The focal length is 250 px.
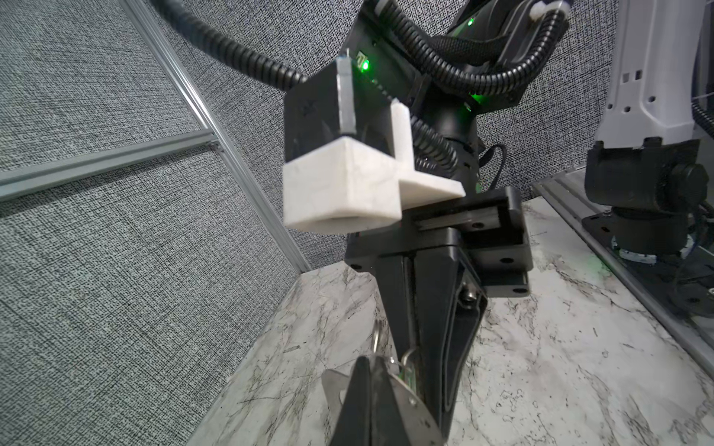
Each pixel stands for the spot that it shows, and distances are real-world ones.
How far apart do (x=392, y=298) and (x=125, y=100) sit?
0.747 metres

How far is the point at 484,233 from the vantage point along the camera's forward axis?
13.2 cm

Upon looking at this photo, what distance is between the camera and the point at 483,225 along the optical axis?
128 mm

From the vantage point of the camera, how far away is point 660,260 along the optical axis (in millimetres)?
307

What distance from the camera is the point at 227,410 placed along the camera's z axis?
0.465 m

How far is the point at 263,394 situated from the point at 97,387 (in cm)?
25.8

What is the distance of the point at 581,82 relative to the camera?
51.5cm

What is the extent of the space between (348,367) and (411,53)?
41.3cm

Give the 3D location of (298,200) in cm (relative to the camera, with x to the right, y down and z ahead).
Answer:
(-2.1, -0.8, 7.8)

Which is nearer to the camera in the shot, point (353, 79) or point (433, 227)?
point (353, 79)

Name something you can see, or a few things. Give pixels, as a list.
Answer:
- flat silver key [409, 403]

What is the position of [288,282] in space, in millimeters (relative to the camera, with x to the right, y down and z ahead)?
(-261, 168, 828)

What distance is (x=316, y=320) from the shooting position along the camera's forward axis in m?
0.564

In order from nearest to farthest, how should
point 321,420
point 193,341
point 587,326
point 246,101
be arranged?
point 321,420
point 587,326
point 193,341
point 246,101

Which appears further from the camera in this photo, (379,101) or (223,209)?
(223,209)

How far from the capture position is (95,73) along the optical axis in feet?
1.680

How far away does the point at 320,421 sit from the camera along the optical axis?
0.206ft

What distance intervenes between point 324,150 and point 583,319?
380 millimetres
